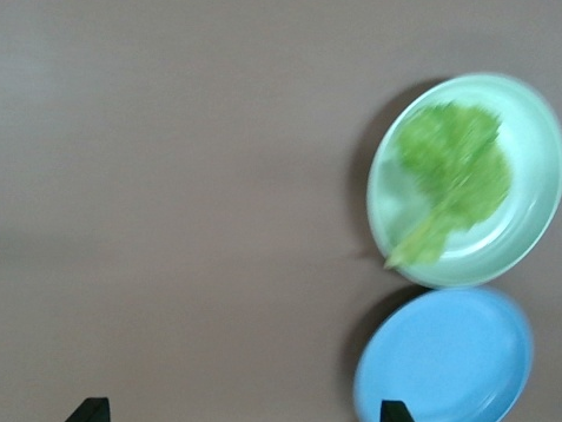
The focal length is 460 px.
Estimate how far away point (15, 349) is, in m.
0.42
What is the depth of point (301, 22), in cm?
38.5
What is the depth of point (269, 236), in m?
0.43
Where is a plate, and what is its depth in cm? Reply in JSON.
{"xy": [451, 353], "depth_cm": 49.5}
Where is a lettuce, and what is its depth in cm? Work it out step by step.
Position in the image: (447, 146)
Opposite edges: (447, 239), (457, 105)
Span in pixels = √((457 − 447)² + (239 − 105)²) = 134 px
Real span ≈ 12.4 cm
Depth = focal length × real span ÷ span in pixels = 460 × 12.4 ÷ 134 = 42.6 cm
